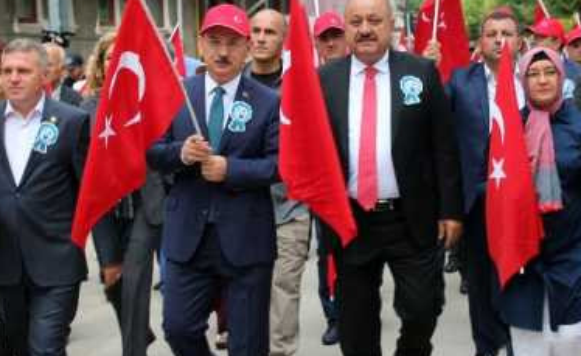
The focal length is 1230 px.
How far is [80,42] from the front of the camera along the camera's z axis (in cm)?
2792

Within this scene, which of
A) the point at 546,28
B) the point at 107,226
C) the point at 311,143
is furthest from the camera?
the point at 546,28

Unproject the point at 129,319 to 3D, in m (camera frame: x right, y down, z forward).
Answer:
(-0.95, 0.84, 7.32)

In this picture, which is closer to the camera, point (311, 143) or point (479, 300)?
point (311, 143)

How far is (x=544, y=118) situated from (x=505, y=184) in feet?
1.29

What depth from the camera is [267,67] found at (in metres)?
7.87

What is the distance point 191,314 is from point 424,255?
116 centimetres

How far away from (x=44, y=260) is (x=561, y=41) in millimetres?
7307

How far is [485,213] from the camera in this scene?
6528 mm

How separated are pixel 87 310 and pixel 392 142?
4.90 metres

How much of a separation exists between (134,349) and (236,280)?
1.60 m

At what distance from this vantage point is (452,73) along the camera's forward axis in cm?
733

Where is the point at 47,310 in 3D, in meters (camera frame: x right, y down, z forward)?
(-1.16, 0.63, 5.90)

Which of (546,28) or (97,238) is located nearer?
(97,238)

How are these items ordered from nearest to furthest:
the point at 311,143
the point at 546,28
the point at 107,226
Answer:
the point at 311,143 < the point at 107,226 < the point at 546,28

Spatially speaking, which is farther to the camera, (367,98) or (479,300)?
(479,300)

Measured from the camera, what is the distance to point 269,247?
5.98 metres

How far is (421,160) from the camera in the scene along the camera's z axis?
5.88m

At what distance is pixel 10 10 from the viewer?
83.4ft

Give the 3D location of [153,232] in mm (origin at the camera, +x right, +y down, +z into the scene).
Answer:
(-843, 333, 7559)

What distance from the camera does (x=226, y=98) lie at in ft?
19.8

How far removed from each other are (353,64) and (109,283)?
1.66 meters

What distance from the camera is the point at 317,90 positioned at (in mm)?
5717
